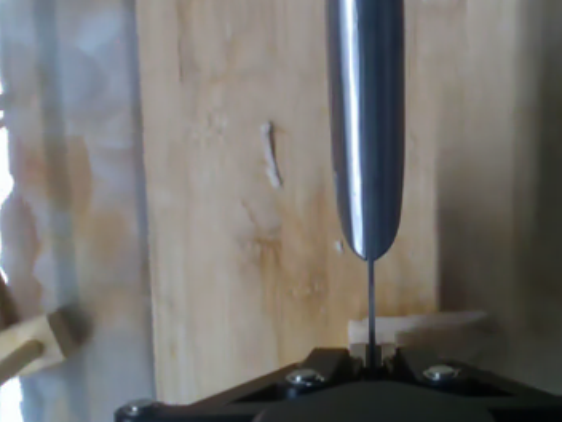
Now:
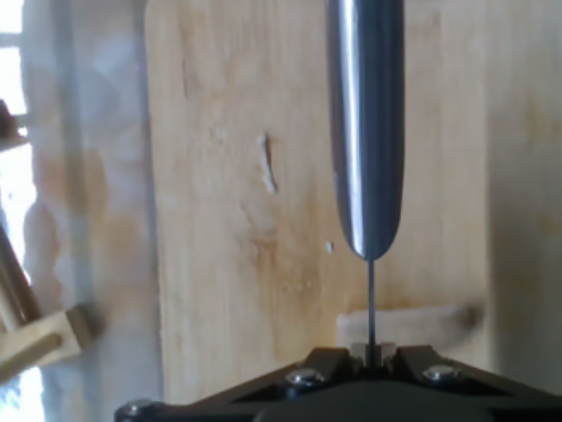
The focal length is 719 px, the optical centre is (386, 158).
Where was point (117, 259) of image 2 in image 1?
[104, 258]
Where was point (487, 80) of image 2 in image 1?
[516, 66]
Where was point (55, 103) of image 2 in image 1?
[34, 84]
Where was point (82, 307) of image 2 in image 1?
[65, 311]
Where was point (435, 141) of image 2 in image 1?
[457, 132]
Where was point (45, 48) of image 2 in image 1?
[24, 23]
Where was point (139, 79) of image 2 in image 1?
[129, 60]
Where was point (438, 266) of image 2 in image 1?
[458, 268]
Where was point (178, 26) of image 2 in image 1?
[174, 1]
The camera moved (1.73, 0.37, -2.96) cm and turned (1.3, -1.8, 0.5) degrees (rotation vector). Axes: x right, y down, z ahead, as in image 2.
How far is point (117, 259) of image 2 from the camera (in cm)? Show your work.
Match in image 1: (104, 258)
Lens distortion: small
With the camera's turn undone = (104, 258) rotated by (-1.3, 1.8, -0.5) degrees = (130, 276)
Shift in y = 276 − 259 = 17 px
Pixels from centre = 276 − 158 = 118 px
Depth = (focal length × move down − pixels from centre × move ahead) / shift = (719 × 0.37 − 118 × (-2.96)) / 17 = (266.03 − (-349.28)) / 17 = 615.31 / 17 = 36.2 cm
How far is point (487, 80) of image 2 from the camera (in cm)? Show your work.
Match in image 1: (516, 66)
Lens distortion: small
With the camera's turn undone = (516, 66) rotated by (-1.3, 1.8, -0.5) degrees = (538, 81)
Shift in x = 538 − 487 = 51 px
Pixels from centre = 538 − 386 = 152 px
Depth = (focal length × move right − pixels from centre × move ahead) / shift = (719 × 1.73 − 152 × (-2.96)) / 51 = (1243.87 − (-449.92)) / 51 = 1693.79 / 51 = 33.2 cm
